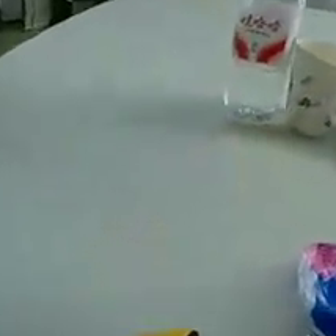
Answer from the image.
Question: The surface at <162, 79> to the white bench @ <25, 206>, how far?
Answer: ~8.7 inches

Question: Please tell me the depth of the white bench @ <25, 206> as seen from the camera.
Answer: ~8.9 inches

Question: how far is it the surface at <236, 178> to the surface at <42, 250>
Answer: ~5.8 inches

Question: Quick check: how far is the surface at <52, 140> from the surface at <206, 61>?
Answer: ~9.2 inches

